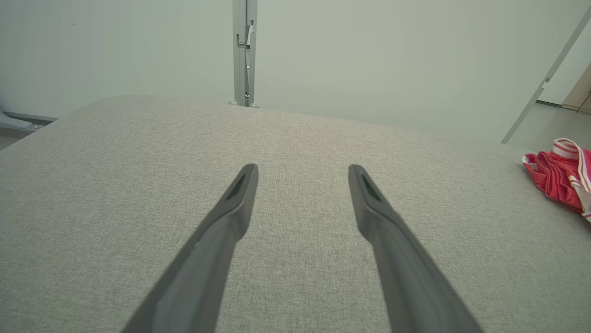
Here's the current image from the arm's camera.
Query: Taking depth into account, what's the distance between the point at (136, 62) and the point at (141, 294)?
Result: 29.4 in
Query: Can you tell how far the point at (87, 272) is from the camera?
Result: 6.7 in
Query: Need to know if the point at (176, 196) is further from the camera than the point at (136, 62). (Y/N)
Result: N
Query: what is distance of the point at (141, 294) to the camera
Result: 6.5 in
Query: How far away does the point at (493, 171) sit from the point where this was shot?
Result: 14.0 in
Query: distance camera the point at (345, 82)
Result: 27.0 in
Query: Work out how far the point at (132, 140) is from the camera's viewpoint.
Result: 11.9 in
